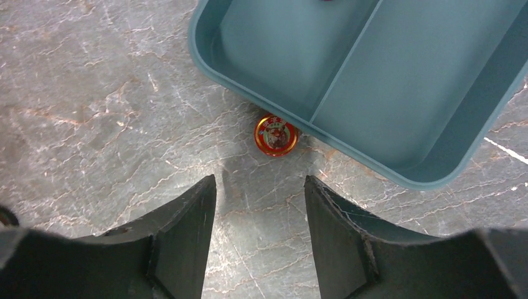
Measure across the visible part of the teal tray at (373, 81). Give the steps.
Physical size: about 13.2 cm
Edge pixels: (241, 94), (513, 94)
Size in the image = 513 - 241 = 272 px
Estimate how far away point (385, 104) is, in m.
0.16
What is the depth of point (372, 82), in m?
0.16
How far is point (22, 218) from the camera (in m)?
0.18
